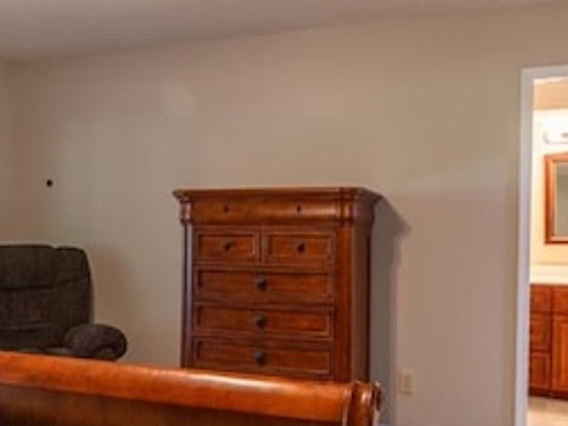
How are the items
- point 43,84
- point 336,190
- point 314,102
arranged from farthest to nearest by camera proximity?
point 43,84 → point 314,102 → point 336,190

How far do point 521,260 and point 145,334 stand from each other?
2404 millimetres

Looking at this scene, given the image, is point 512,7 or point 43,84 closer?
point 512,7

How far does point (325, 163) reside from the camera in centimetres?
359

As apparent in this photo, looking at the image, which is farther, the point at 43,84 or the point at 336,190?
the point at 43,84

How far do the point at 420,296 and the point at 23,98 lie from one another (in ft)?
10.3

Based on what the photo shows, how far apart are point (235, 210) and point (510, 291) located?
1.53 m

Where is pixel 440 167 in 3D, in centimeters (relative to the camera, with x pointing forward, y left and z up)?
(336, -87, 25)

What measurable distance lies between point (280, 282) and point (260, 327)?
0.86ft

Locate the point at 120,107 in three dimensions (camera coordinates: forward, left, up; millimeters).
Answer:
(4132, 1091, 707)

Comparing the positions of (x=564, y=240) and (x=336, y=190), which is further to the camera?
(x=564, y=240)

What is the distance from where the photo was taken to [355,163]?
3533 millimetres

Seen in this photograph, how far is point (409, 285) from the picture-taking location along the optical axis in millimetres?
3403

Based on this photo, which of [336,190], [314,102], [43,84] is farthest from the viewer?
[43,84]

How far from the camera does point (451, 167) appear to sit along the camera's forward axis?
3.33 meters

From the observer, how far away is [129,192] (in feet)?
13.4

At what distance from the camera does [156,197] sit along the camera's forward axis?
4.02 m

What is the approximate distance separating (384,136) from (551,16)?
1056mm

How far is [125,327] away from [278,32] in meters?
2.16

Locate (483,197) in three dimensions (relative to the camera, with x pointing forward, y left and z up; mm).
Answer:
(3260, -1084, 82)

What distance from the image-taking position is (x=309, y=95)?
12.0 feet

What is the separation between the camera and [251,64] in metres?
3.78

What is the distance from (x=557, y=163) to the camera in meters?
4.69
